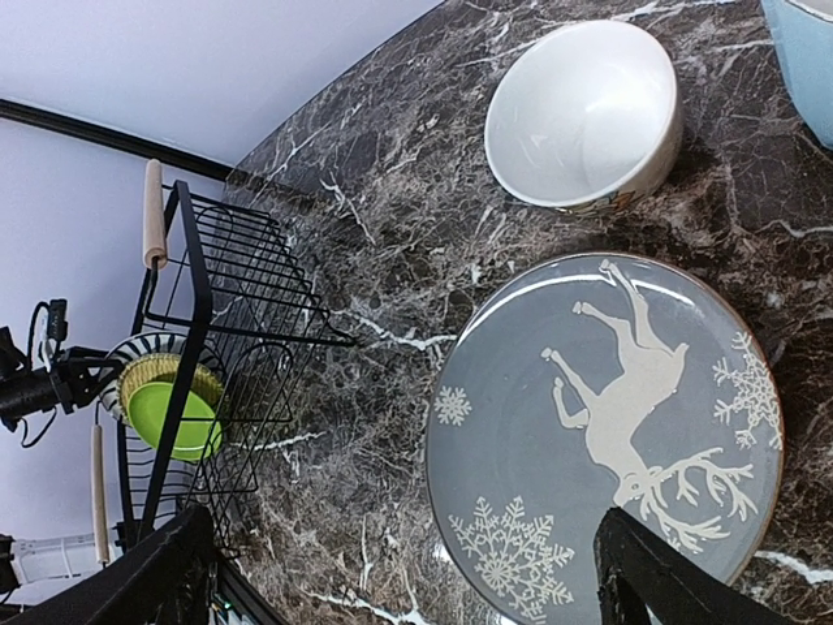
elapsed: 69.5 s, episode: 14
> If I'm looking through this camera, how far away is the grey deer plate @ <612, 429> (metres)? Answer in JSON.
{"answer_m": 0.210}
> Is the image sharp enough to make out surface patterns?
Yes, patterns are clearly visible
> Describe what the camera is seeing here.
A grey plate with a white reindeer and snowflakes sits on a dark marbled surface near a white cup or bowl, with a black wire rack holding dishes on the left and another robot arm or gripper at the left edge.
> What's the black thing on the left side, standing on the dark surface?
A wire rack with wooden handles
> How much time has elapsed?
69.5 s
